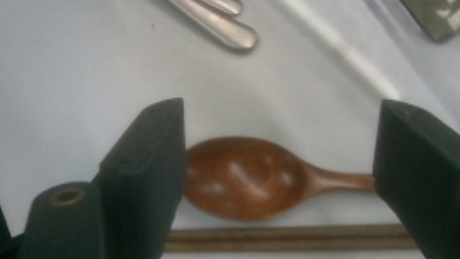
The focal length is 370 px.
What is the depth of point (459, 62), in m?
0.243
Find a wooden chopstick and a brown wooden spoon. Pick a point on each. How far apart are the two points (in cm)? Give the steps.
Wooden chopstick: at (287, 237), depth ≈ 18.4 cm
Brown wooden spoon: at (244, 179), depth ≈ 17.7 cm
Gap in the image plane ≈ 3.7 cm
Depth gap = 18.4 - 17.7 = 0.7 cm
Total distance = √(gap in the image plane² + depth gap²) = √(3.7² + 0.7²) = 3.8 cm
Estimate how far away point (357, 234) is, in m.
0.189
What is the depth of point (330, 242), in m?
0.185
